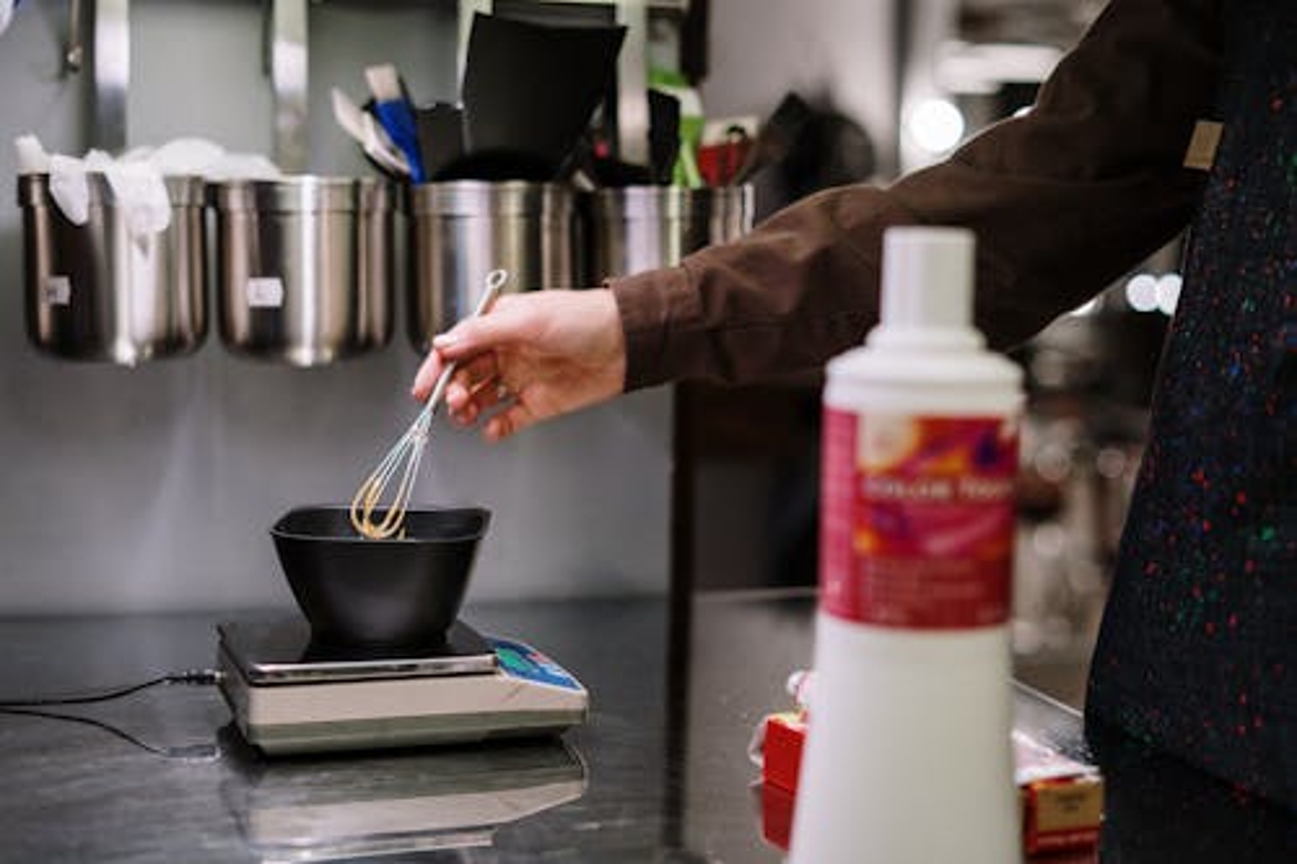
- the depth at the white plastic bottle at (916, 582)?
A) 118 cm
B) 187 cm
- A)
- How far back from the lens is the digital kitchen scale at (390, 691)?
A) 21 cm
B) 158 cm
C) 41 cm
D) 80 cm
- B)
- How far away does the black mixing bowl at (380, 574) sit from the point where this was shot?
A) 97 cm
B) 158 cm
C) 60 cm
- B)
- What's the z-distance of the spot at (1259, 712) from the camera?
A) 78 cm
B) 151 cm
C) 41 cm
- B)
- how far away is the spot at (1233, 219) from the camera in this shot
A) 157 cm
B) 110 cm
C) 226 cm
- A)
